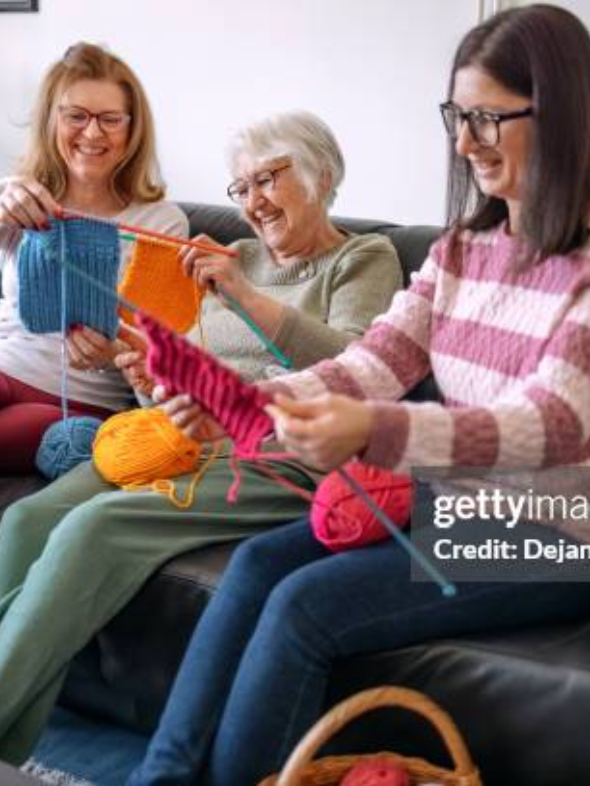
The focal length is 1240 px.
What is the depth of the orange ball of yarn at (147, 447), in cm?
178.2
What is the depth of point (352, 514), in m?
1.470
